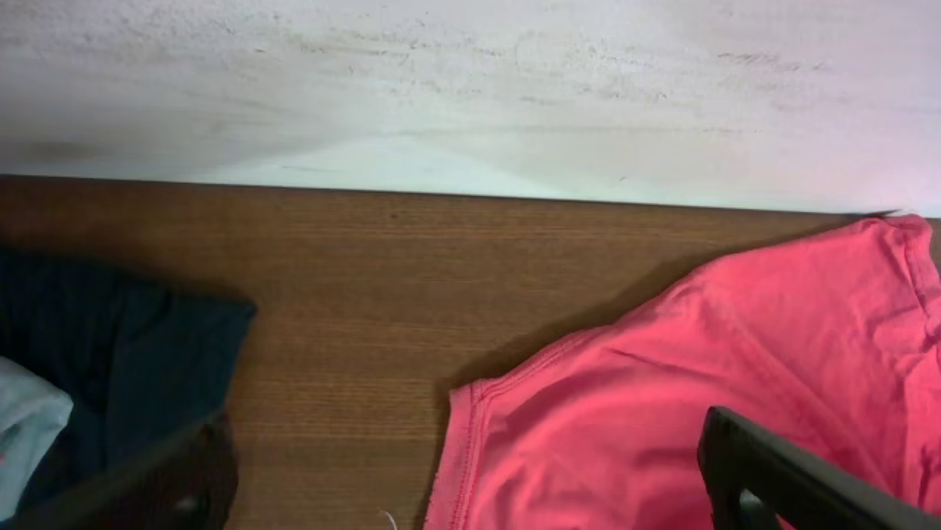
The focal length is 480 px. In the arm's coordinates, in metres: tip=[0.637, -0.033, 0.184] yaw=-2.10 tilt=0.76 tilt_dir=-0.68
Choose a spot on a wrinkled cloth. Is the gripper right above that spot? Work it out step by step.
Wrinkled cloth: pixel (34, 402)
Where the gripper would land: (422, 419)
Offset right in the image ≈ -0.164 m
Offset up in the image ≈ 0.006 m
Image right, in the arm's axes = (cos(yaw), sin(yaw)) = (cos(-2.10), sin(-2.10)) = (-0.505, -0.863)
Image up, in the arm's axes = (-sin(yaw), cos(yaw)) = (0.863, -0.505)
Move = offset right × image right + offset up × image up = -0.164 × (-0.505, -0.863) + 0.006 × (0.863, -0.505) = (0.088, 0.139) m
Goal = tip + move = (0.637, -0.033) + (0.088, 0.139) = (0.725, 0.106) m
Length of the move = √(0.088² + 0.139²) = 0.165 m
Lined up (within 0.02 m)? 0.165 ≥ 0.02, so no
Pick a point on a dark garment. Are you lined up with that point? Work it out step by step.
Dark garment: pixel (133, 343)
Where the gripper would land: (422, 419)
Offset right in the image ≈ -0.137 m
Offset up in the image ≈ 0.032 m
Image right, in the arm's axes = (cos(yaw), sin(yaw)) = (cos(-2.10), sin(-2.10)) = (-0.505, -0.863)
Image up, in the arm's axes = (-sin(yaw), cos(yaw)) = (0.863, -0.505)
Move = offset right × image right + offset up × image up = -0.137 × (-0.505, -0.863) + 0.032 × (0.863, -0.505) = (0.097, 0.102) m
Goal = tip + move = (0.637, -0.033) + (0.097, 0.102) = (0.734, 0.069) m
Length of the move = √(0.097² + 0.102²) = 0.141 m
Lined up (within 0.02 m)? 0.141 ≥ 0.02, so no
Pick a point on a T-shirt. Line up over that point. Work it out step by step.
T-shirt: pixel (788, 337)
Where the gripper would land: (422, 419)
Offset right in the image ≈ 0.241 m
Offset up in the image ≈ 0.052 m
Image right, in the arm's axes = (cos(yaw), sin(yaw)) = (cos(-2.10), sin(-2.10)) = (-0.505, -0.863)
Image up, in the arm's axes = (-sin(yaw), cos(yaw)) = (0.863, -0.505)
Move = offset right × image right + offset up × image up = 0.241 × (-0.505, -0.863) + 0.052 × (0.863, -0.505) = (-0.077, -0.234) m
Goal = tip + move = (0.637, -0.033) + (-0.077, -0.234) = (0.560, -0.267) m
Length of the move = √((-0.077)² + (-0.234)²) = 0.246 m
Lined up before the move (within 0.02 m)? 0.246 ≥ 0.02, so no
